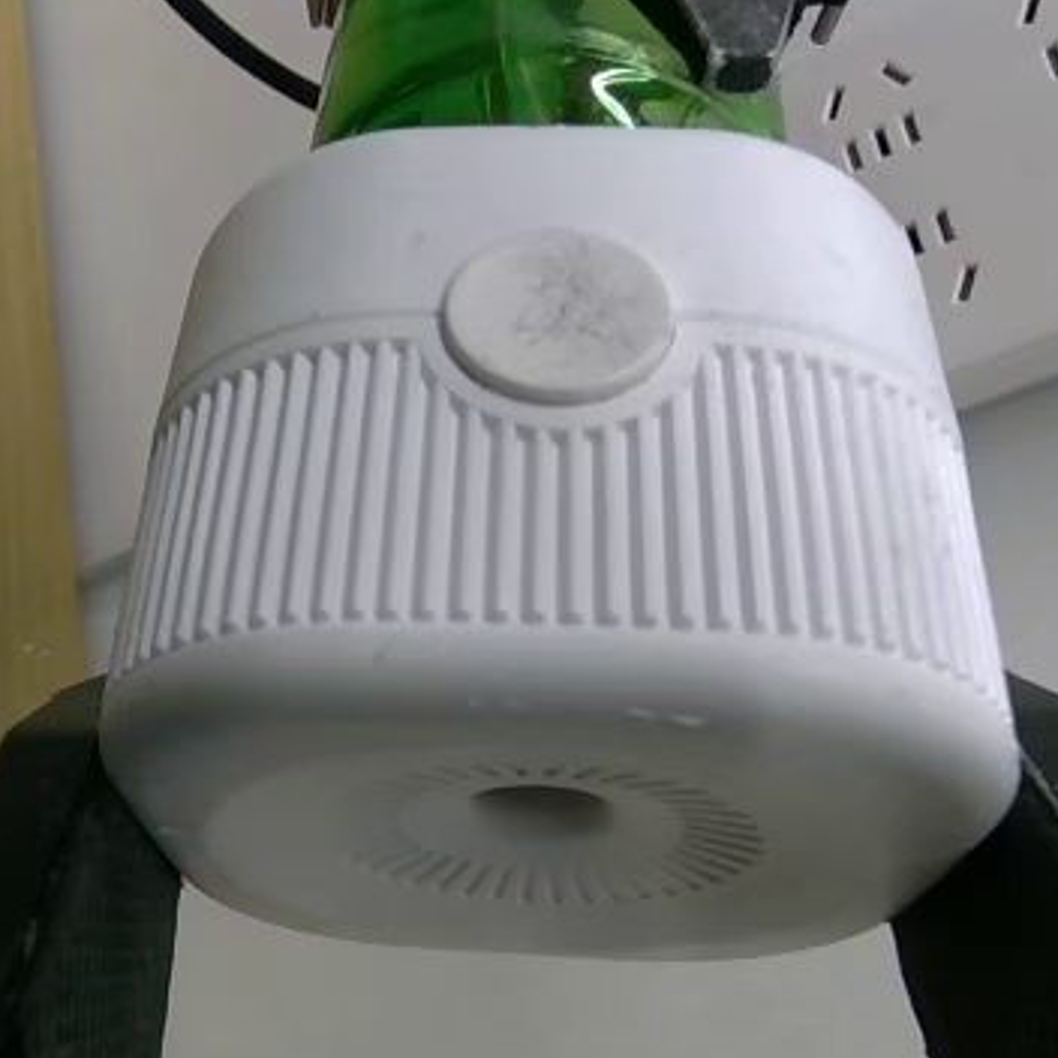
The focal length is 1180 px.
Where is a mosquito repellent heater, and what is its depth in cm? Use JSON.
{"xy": [557, 623], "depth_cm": 6.0}
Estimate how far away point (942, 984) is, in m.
0.080
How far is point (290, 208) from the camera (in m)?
0.077
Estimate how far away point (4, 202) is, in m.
0.428
